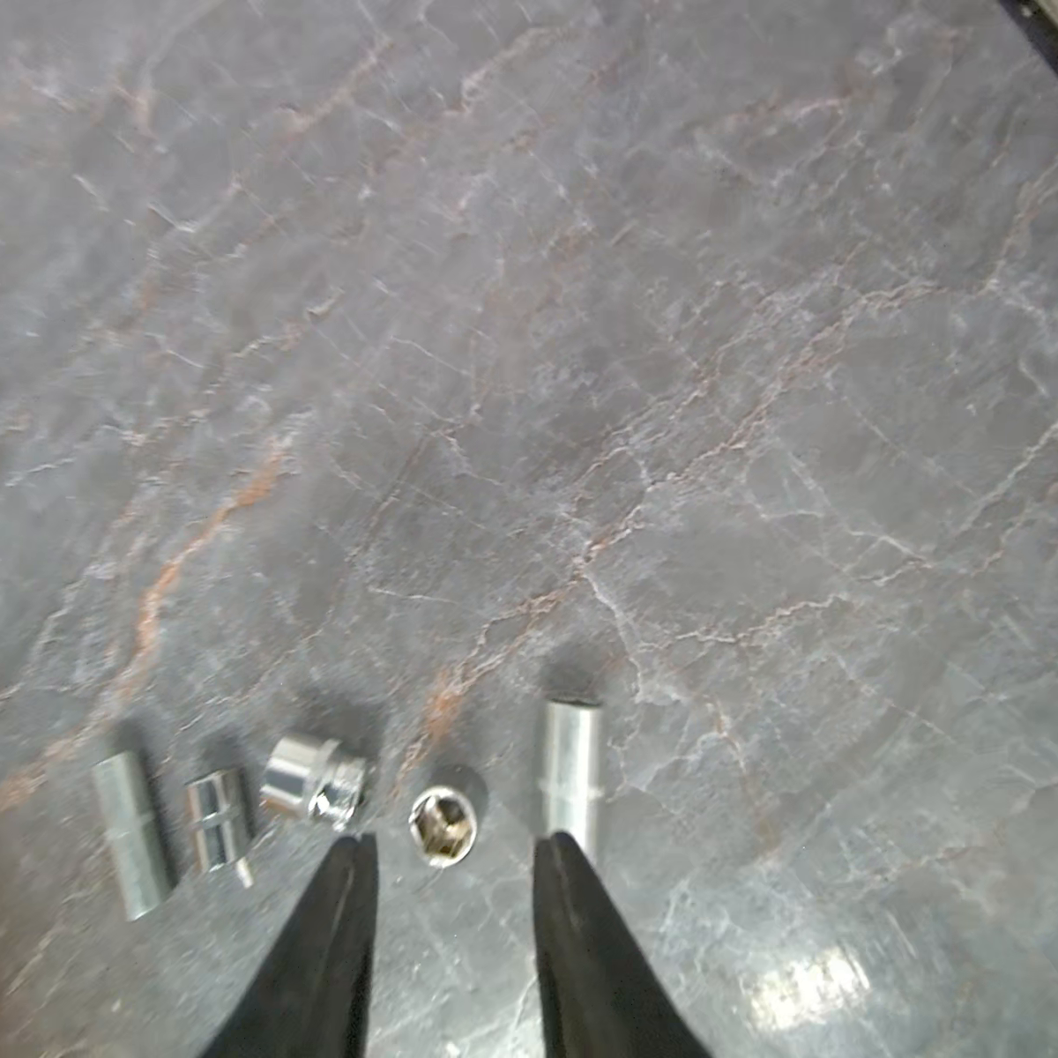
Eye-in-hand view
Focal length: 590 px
- What's the span of the shorter socket near (x=315, y=777) along its longest direction?
- That's around 3.1 cm.
- What is the depth value of the shorter socket near (x=315, y=777)?
- Roughly 17.6 cm.
